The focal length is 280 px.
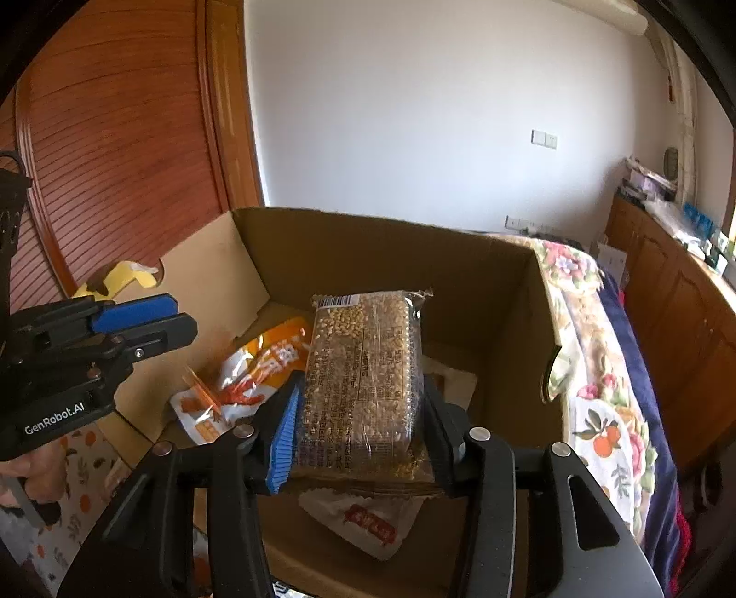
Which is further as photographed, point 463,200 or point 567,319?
point 463,200

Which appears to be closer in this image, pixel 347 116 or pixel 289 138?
pixel 347 116

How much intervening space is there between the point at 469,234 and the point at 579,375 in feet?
1.875

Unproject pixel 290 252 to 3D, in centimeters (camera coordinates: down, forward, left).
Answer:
(-5.4, 28.2, 7.3)

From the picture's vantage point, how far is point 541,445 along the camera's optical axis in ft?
0.310

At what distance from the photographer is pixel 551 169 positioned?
130.5 centimetres

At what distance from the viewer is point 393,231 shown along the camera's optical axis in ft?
0.746

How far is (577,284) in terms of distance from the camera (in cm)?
77.0

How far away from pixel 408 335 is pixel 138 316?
157 millimetres

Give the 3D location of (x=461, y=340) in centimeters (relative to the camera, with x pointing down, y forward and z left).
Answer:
(3.5, 26.3, -9.8)

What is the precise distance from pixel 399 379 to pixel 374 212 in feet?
6.352

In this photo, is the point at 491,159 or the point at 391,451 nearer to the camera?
the point at 391,451

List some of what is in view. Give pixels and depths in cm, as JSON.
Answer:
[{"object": "open cardboard box", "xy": [368, 249], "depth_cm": 24.6}, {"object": "floral blanket", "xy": [594, 350], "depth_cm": 54.8}]

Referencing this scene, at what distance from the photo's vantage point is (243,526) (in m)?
0.042

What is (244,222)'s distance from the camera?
0.922 feet

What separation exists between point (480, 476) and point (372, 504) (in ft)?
0.442

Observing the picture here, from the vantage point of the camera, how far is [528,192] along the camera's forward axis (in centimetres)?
146.3

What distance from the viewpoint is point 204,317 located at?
25.6 cm
